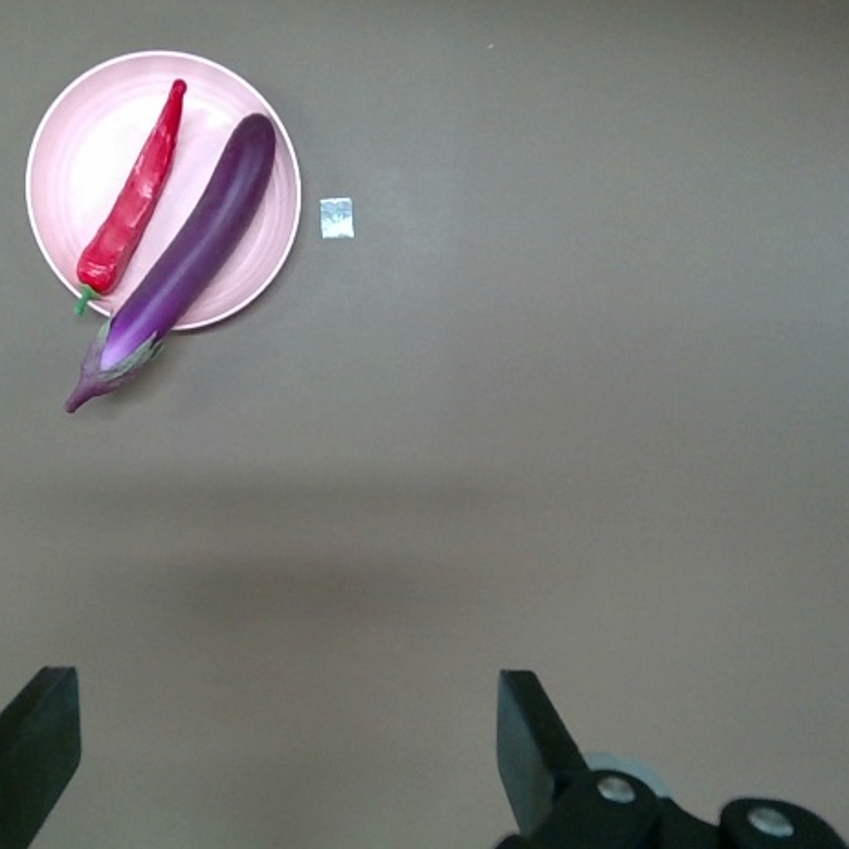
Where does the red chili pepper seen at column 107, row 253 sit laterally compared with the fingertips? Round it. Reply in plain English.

0.16 metres left to line up with the red chili pepper.

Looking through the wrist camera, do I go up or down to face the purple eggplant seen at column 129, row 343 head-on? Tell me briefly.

Move the hand up.

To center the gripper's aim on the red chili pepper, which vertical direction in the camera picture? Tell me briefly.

Up from the camera's view.

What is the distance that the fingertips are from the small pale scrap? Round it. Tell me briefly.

The gap is 0.44 metres.

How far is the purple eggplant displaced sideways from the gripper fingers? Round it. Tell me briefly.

Just about 0.13 metres left.

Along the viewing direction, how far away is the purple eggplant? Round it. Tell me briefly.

About 0.50 metres from the camera.

